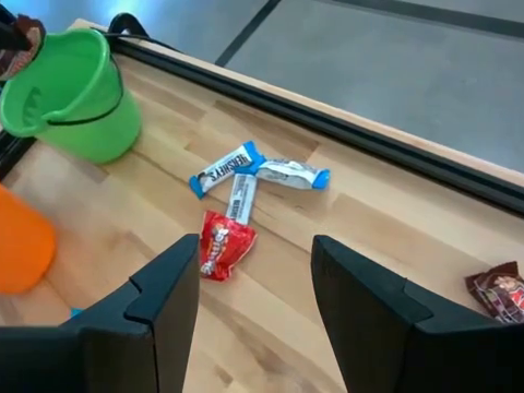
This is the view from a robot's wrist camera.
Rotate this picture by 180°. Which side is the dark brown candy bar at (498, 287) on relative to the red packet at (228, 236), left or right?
left
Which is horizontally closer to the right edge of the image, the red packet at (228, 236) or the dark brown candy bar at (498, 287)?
the dark brown candy bar
